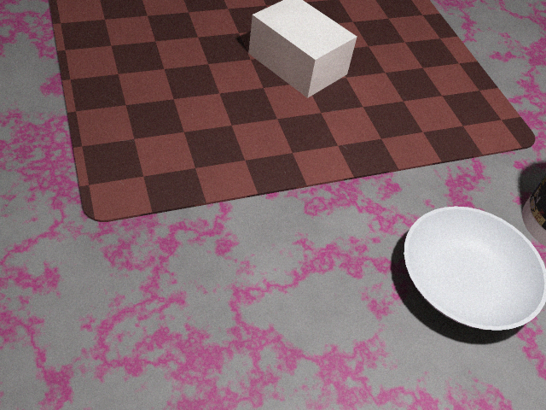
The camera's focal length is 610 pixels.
What's the depth of the spot at column 280, row 189 in this frame (m)? Roughly is fine. Reply in plain English.
That's 0.51 metres.
What's the depth of the spot at column 234, row 185 in this frame (m)? Roughly is fine. Reply in plain English.
That's 0.50 metres.
What's the depth of the block at column 301, row 45 in this frame (m)? Roughly is fine. Reply in plain English.
That's 0.56 metres.
